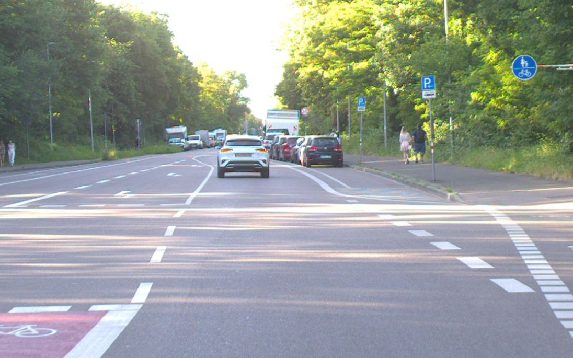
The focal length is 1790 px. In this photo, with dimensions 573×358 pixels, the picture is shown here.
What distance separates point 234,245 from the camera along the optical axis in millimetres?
22984

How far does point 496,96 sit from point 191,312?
192ft

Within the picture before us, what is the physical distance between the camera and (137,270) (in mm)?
19212

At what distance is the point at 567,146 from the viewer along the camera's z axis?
58641 millimetres

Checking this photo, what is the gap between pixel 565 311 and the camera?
14.7 meters

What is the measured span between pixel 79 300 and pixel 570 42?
117 ft

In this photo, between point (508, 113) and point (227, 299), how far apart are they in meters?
54.9

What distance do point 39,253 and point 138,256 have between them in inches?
74.3

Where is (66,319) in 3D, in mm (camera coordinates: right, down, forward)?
(-1764, 1115, 14393)

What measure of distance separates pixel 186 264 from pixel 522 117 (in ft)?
152

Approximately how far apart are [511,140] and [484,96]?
3.08 meters

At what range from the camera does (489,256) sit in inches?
809

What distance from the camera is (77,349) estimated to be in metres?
12.3

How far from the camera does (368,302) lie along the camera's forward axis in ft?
50.9

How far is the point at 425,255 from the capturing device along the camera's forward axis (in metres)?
20.6

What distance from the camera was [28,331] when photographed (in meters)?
13.4

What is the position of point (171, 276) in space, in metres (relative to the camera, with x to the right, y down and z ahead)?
(-1.18, 0.99, 18.32)

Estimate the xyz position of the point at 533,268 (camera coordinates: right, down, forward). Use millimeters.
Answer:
(2617, 942, 18949)
